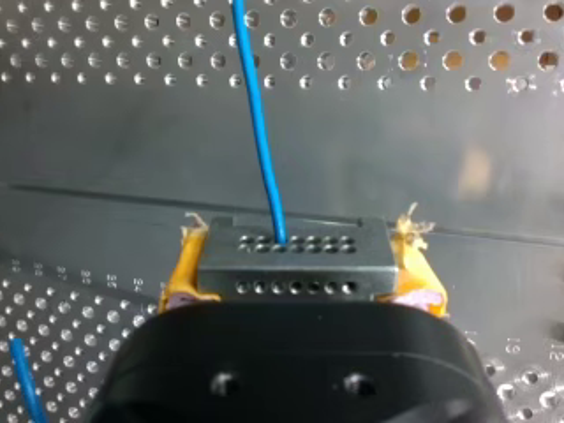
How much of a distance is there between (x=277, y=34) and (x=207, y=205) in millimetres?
102

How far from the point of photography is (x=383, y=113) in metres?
0.257

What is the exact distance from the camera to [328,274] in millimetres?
112

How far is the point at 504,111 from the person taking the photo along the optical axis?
237 millimetres

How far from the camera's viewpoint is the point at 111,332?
1.152 ft

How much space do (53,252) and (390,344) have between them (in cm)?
32.4

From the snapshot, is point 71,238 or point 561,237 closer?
point 561,237

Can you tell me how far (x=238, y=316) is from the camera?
8.4 centimetres

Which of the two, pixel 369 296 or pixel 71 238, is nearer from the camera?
pixel 369 296

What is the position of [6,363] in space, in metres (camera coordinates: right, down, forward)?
(-0.204, 0.113, 0.395)

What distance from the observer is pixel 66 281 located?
35.6 cm

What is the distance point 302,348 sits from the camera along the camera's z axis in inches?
3.06

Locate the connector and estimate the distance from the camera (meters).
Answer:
[293,247], 0.119 meters

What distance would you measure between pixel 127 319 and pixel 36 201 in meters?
0.098

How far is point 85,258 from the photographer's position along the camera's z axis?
0.346 m

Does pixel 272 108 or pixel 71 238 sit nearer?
pixel 272 108

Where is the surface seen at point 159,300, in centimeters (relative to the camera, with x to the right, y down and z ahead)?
(-7.7, 5.6, 33.2)

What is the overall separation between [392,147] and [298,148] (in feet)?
0.161
